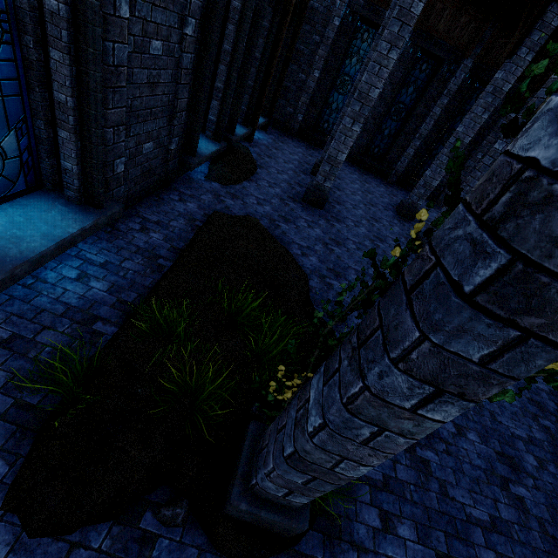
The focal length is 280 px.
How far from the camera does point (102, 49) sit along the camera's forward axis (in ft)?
10.7

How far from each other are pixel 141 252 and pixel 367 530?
186 inches

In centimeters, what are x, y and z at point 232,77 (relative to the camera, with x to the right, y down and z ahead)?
(-117, -508, 702)

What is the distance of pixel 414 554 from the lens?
2.88 meters

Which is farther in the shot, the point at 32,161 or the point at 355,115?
the point at 355,115

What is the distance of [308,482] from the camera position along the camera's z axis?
6.33 ft

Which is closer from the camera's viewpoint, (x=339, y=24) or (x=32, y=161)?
(x=32, y=161)

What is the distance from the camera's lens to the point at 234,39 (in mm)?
6551

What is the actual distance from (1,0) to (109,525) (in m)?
4.67

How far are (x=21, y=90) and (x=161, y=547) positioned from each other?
4656mm

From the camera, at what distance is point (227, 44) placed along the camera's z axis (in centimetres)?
657

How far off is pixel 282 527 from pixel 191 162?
658 cm

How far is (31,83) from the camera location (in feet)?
9.96

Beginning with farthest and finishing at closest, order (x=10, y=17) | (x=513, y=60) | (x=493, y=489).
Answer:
(x=513, y=60)
(x=493, y=489)
(x=10, y=17)

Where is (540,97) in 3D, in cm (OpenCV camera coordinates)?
(618, -429, 659)

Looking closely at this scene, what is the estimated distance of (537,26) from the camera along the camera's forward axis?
7.92 metres

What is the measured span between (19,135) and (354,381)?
14.3 ft

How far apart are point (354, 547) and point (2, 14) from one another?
6.07 metres

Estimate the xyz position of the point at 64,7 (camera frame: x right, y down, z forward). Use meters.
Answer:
(-2.03, -2.56, 2.63)

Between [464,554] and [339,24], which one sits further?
[339,24]

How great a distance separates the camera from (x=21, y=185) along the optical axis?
3.46m

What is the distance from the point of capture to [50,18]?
2688 millimetres

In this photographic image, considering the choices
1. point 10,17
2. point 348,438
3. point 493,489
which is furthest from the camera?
point 493,489
